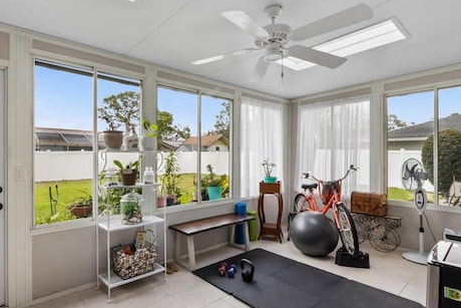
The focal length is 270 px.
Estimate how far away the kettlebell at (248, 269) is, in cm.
292.8
